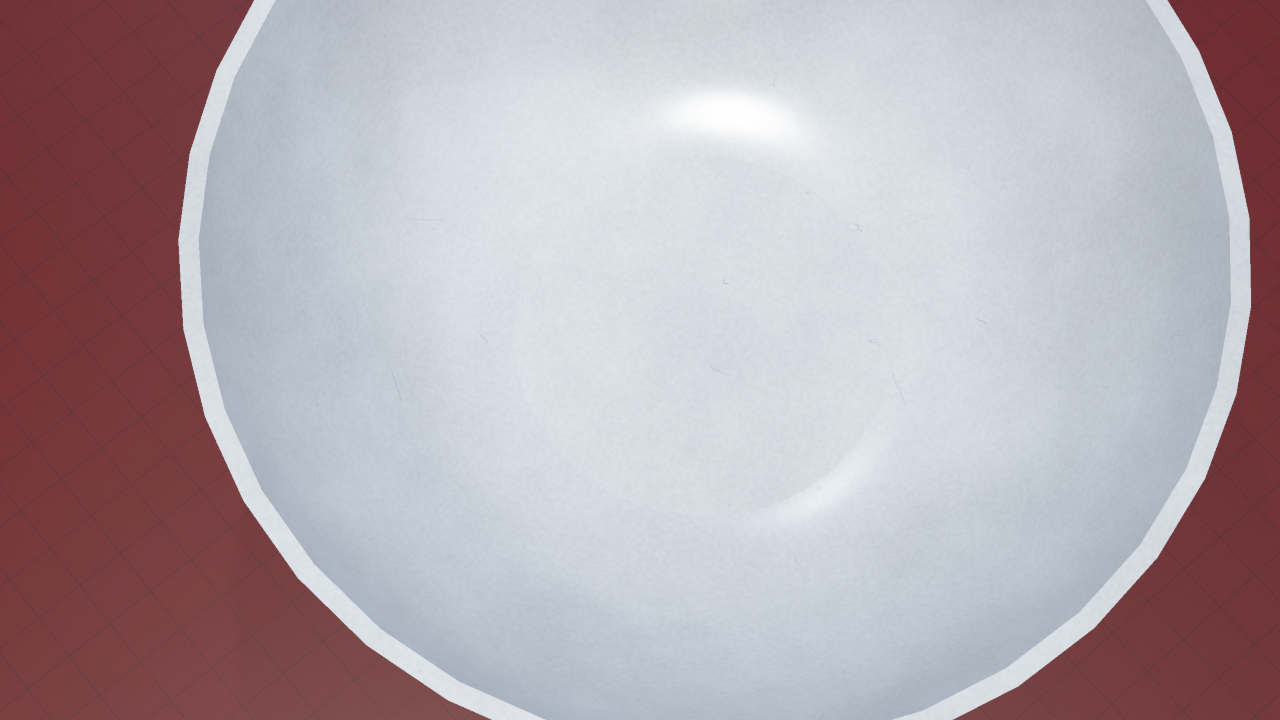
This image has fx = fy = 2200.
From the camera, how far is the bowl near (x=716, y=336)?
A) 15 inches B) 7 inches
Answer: A)
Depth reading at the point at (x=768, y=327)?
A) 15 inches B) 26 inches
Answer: A)
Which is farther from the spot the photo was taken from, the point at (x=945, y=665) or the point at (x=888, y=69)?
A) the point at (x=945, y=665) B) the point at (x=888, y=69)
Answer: B)
